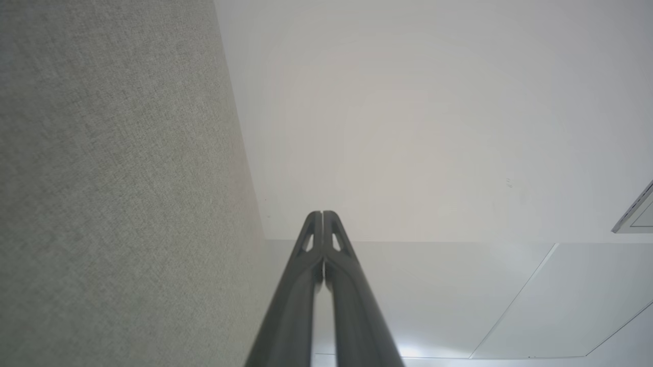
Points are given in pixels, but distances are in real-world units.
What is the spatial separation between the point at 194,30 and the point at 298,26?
0.29 metres

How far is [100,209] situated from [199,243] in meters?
0.12

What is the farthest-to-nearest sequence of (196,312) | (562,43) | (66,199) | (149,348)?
(562,43), (196,312), (149,348), (66,199)

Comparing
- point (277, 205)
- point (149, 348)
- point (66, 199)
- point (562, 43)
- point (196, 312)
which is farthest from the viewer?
point (277, 205)

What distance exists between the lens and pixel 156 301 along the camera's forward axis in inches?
7.28

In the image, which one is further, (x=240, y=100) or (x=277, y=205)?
(x=277, y=205)

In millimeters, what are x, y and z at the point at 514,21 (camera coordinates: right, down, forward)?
(347, -322, 441)

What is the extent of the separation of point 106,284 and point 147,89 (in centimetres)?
13.4

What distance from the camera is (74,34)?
12.1 centimetres

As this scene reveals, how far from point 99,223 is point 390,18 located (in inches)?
21.03

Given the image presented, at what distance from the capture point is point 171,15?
0.20 m

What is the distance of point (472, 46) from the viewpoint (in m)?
0.47

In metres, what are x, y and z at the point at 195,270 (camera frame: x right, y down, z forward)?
(-0.126, 0.074, 0.236)

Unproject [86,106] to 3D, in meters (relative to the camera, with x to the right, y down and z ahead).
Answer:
(-0.131, -0.048, 0.130)

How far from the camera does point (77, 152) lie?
12.6cm

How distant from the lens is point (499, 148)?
566mm

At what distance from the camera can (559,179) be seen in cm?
59.9

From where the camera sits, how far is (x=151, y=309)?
180 millimetres

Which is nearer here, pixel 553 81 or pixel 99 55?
pixel 99 55

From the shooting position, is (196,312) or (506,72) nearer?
(196,312)

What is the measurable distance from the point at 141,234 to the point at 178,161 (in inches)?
2.81

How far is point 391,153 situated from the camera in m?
0.59

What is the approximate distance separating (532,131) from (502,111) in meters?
0.09
